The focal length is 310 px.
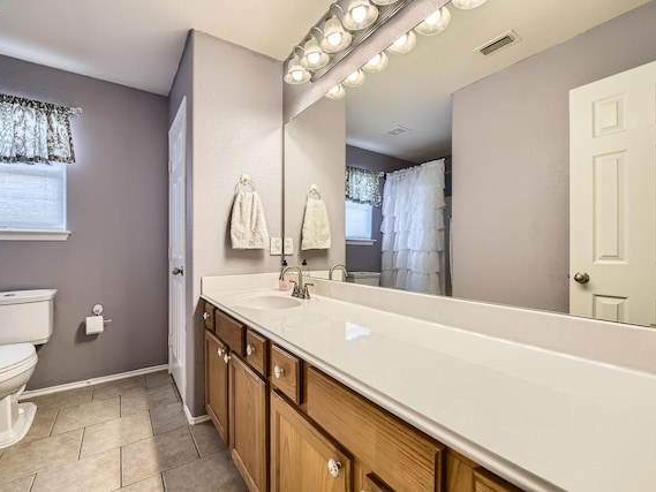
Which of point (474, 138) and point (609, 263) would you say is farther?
point (474, 138)

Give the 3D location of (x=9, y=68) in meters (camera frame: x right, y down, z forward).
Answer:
(-2.15, -1.20, 2.04)

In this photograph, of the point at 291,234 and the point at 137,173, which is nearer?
the point at 291,234

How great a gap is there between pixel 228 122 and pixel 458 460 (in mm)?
1967

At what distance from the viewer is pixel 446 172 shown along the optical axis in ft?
3.67

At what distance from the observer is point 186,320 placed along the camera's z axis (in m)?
1.90

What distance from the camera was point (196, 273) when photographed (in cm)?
180

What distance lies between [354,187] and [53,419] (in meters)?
2.27

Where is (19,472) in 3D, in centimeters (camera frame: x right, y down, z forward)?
(-144, 106, 141)

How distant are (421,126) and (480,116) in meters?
0.25

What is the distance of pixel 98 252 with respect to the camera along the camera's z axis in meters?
2.34

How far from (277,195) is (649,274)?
1779 millimetres

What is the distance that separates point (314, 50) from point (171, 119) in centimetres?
150

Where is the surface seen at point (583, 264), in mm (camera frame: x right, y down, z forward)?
(647, 47, 781)

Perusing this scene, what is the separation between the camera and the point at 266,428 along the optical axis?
3.43 feet

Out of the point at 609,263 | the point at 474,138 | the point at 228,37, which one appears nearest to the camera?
the point at 609,263

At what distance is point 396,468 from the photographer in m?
0.55

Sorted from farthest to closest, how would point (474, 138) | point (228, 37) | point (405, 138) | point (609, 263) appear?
point (228, 37), point (405, 138), point (474, 138), point (609, 263)

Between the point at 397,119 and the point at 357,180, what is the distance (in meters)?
0.34

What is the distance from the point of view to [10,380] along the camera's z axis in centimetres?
158

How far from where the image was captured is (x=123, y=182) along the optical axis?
2.43 metres

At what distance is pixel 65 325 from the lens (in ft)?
7.29
